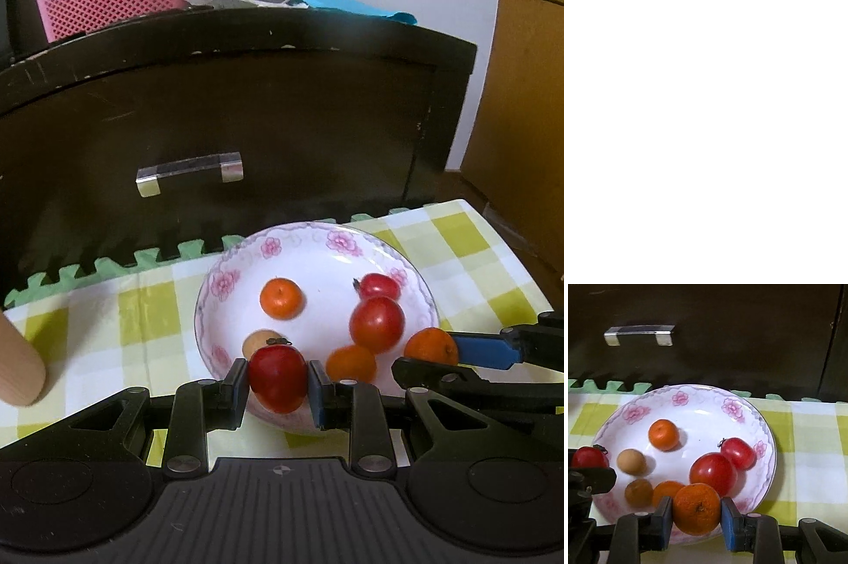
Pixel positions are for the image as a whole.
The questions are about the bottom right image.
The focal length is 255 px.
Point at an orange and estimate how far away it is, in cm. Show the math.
Location: (698, 508)
Edge pixels: (696, 483), (696, 536)
Size in the image = 536 - 483 = 53 px
Physical size: about 3.1 cm
Depth = focal length * physical size / size in the image = 255 * 3.1 / 53 = 14.9 cm
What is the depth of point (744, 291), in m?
0.226
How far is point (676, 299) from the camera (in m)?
0.252
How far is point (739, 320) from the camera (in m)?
0.253
